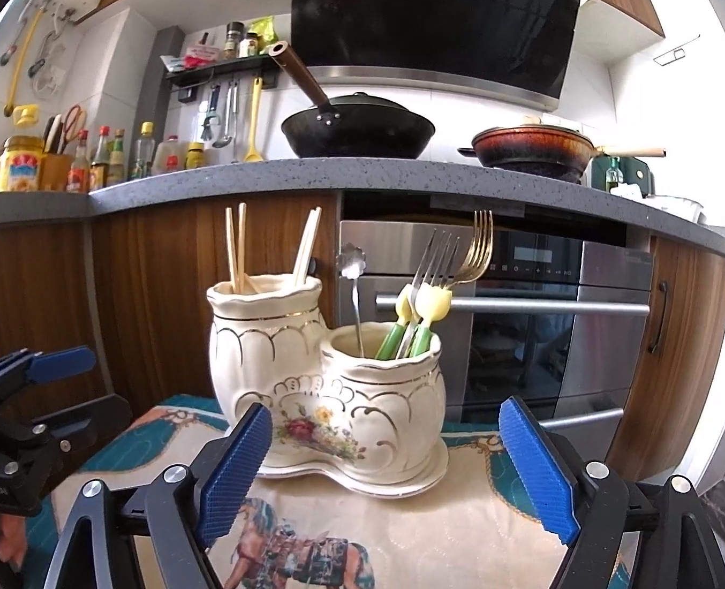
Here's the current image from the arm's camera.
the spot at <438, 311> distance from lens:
22.7 cm
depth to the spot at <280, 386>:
19.8 cm
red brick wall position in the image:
Red brick wall not visible
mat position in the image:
<442, 551>
